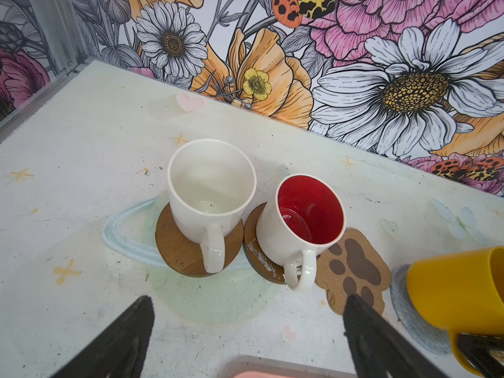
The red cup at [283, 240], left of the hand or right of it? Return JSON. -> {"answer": "right"}
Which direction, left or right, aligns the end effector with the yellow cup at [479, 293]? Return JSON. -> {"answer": "right"}
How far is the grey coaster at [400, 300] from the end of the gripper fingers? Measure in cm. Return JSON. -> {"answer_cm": 31.3}
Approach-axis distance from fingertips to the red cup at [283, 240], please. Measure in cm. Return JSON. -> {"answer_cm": 11.9}
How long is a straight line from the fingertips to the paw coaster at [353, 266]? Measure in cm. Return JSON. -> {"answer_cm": 27.0}
